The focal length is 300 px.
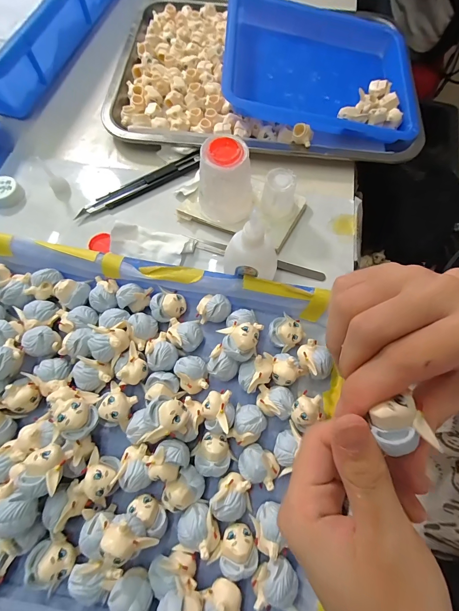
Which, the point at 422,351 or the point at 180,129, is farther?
the point at 180,129

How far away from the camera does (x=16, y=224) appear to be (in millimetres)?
308

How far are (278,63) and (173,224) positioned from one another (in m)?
0.234

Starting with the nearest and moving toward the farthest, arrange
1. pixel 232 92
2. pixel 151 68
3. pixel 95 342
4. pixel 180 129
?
pixel 95 342
pixel 232 92
pixel 180 129
pixel 151 68

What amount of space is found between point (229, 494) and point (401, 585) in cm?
11.5

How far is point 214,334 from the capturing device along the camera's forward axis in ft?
0.858

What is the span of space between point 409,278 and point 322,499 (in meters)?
0.109

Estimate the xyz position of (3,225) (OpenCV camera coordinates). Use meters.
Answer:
(-0.219, -0.078, 0.307)

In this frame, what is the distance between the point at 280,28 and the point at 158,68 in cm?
15.5

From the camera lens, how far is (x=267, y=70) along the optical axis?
0.339 meters

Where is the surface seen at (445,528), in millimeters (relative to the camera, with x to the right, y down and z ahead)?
(120, 124, 164)

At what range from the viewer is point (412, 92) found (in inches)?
13.04

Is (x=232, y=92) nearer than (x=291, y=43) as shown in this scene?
Yes

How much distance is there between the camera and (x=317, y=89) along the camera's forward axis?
343 mm

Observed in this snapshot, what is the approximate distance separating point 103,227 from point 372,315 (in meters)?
0.272

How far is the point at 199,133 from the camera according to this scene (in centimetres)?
32.2

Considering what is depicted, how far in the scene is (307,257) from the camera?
28.9 cm

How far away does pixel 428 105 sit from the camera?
582 mm

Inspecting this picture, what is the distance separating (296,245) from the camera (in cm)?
29.3

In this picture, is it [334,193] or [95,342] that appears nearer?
[95,342]

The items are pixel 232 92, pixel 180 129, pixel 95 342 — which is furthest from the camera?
pixel 180 129

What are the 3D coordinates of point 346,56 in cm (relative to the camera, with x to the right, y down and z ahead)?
(14.7, -31.0, 36.5)

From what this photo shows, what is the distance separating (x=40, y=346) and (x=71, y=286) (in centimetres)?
5.3
